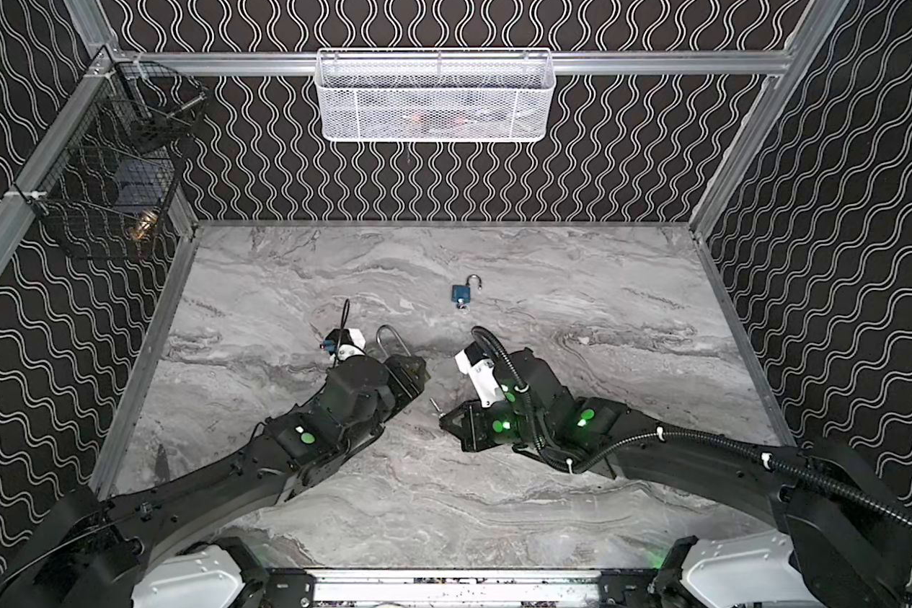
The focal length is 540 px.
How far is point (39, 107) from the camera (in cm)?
77.8
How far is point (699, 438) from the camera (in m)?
0.54
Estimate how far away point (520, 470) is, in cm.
88.1
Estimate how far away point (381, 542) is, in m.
0.82
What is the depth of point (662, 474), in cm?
54.2
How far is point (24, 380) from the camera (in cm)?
75.2
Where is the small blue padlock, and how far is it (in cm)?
(461, 295), 109.0 cm
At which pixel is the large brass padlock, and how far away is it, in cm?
(377, 344), 105.7 cm
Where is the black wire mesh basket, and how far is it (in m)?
(110, 191), 0.936 m
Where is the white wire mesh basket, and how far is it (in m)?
(397, 98), 0.616 m
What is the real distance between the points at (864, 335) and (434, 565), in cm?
72.5
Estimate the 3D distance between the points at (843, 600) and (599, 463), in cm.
22.0
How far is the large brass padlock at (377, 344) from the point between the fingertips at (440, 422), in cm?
28.1
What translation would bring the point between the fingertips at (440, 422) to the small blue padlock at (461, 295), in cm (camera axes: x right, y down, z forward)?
5.4, -18.6, 27.3
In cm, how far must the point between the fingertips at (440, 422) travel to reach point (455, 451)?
11.8
